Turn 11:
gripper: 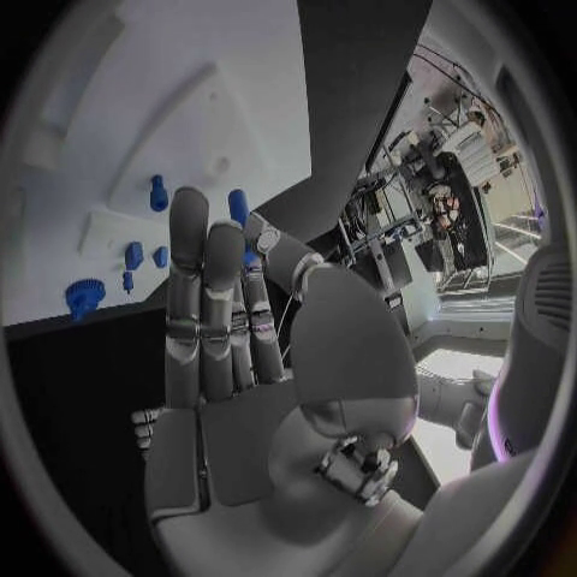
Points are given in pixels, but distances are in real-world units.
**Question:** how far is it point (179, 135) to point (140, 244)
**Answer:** 112 mm

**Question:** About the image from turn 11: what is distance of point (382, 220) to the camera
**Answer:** 2645 mm

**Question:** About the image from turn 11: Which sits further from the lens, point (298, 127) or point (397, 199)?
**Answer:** point (397, 199)

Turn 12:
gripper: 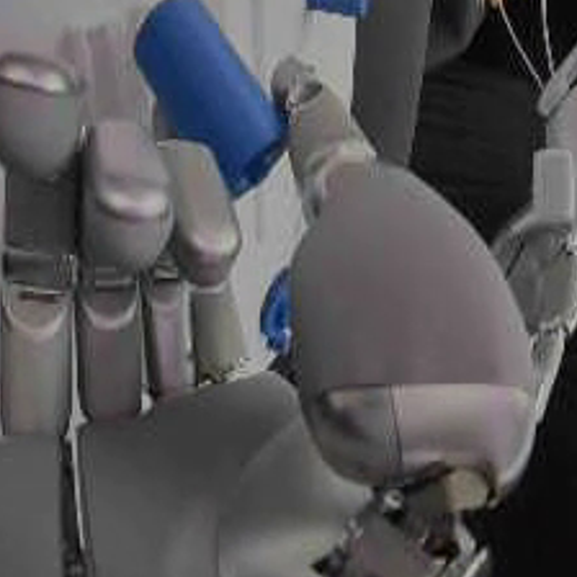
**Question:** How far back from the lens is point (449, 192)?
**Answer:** 1307 mm

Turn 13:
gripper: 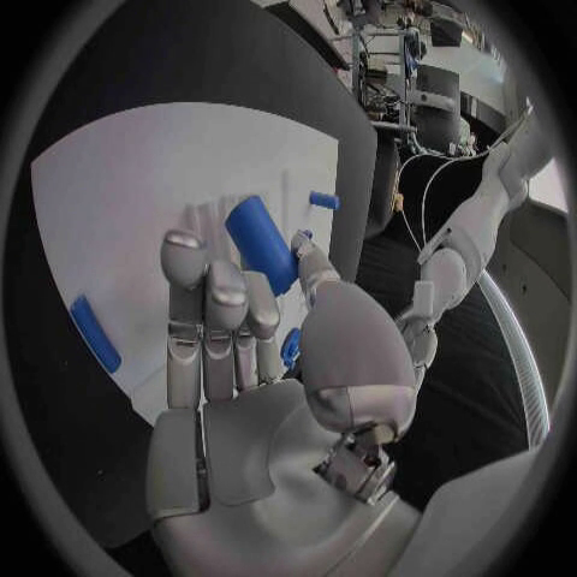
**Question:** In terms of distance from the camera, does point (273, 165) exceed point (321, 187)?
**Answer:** nope

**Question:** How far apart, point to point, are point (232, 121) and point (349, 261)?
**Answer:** 511 mm

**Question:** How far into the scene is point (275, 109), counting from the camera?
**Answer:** 136 mm

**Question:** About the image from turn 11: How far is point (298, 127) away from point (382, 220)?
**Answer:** 3270 mm

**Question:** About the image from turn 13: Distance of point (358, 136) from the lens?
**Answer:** 316 mm

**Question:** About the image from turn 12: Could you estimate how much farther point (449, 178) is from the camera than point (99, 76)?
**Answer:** 1232 mm

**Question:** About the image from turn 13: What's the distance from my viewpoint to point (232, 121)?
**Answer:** 108 mm

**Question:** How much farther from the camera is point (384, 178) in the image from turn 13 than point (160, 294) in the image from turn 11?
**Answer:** 689 mm

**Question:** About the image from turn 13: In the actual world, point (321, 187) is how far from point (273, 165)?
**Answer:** 114 mm

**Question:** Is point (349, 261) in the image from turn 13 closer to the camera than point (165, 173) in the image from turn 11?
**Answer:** nope

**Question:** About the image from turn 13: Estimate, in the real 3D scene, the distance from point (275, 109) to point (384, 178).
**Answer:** 1302 mm

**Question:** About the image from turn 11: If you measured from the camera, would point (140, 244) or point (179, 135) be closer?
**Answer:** point (179, 135)

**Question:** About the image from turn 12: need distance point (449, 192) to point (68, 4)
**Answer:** 1436 mm

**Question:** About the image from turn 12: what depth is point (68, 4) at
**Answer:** 93 mm

